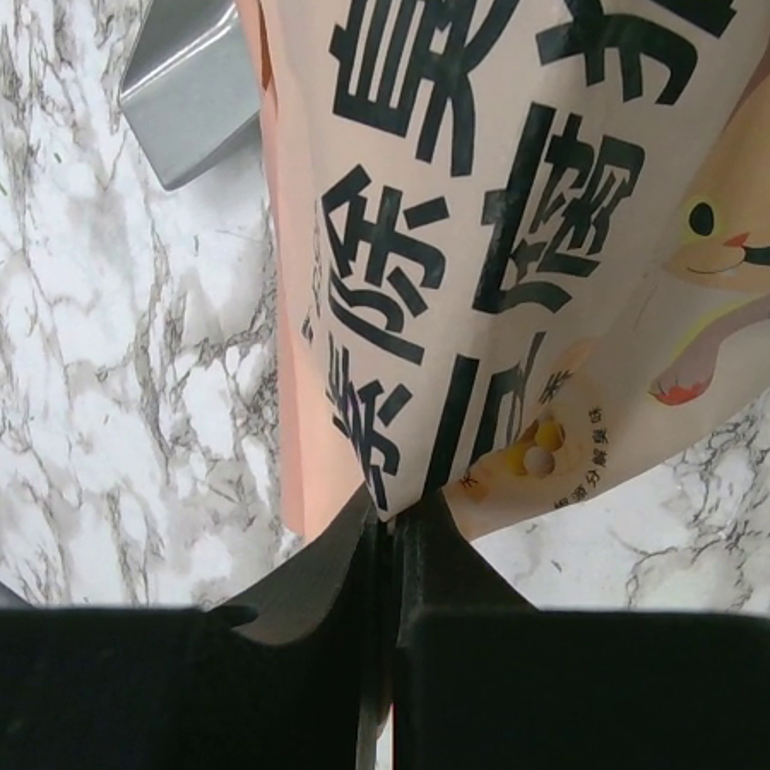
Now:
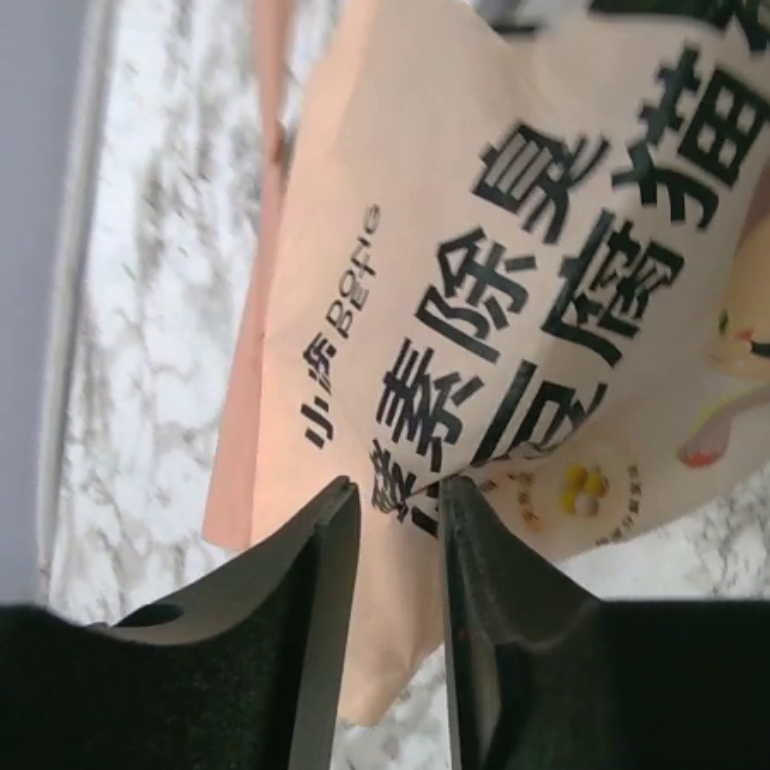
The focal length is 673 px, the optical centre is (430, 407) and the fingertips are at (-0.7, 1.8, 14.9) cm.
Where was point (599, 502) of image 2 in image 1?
[555, 456]
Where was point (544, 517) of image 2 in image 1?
[487, 481]
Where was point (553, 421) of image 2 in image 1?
[511, 414]
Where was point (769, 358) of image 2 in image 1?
[767, 265]
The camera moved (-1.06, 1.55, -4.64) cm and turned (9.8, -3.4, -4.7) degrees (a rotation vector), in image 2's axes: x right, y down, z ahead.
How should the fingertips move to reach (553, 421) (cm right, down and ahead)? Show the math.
Same point in image 1: (511, 414)
Lens distortion: small
Without the rotation = (511, 414) rotated by (-9.8, 3.4, 4.7) degrees = (548, 539)
Shift in y = 539 − 421 = 118 px
Pixels from centre = 539 − 407 = 132 px
Depth = (focal length × move down − pixels from centre × move ahead) / shift = (673 × 1.55 − 132 × (-4.64)) / 118 = (1043.15 − (-612.48)) / 118 = 1655.63 / 118 = 14.0 cm
Right of the camera = (x − centre x) × depth / focal length = (553 − 430) × 14.0 / 673 = 2.6 cm
Down from the camera = (y − centre y) × depth / focal length = (421 − 407) × 14.0 / 673 = 0.3 cm
From the fingertips = (right, down, depth) − fingertips = (2.6, 0.3, 14.0) − (-0.7, 1.8, 14.9) = (3.3, -1.5, -0.9) cm
Between the fingers? maybe
